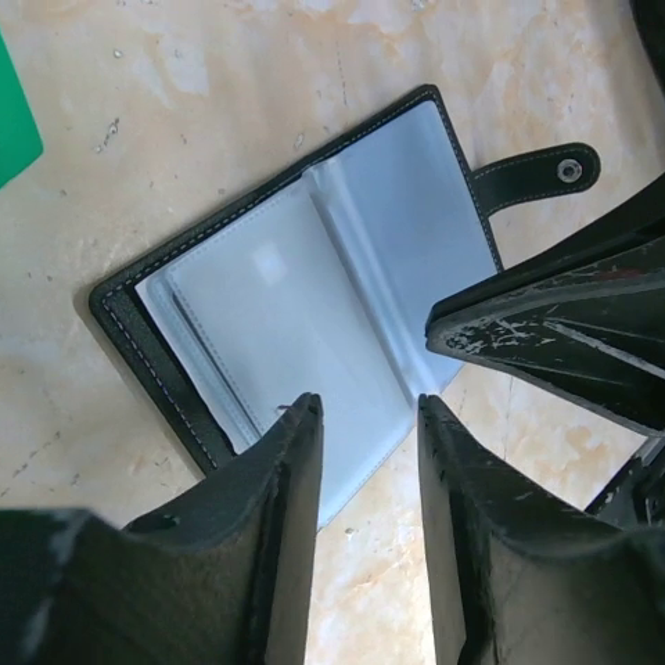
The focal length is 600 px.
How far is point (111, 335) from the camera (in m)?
0.149
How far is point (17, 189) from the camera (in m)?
0.138
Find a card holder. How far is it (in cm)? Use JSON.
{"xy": [270, 311], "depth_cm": 17.5}
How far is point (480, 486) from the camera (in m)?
0.089
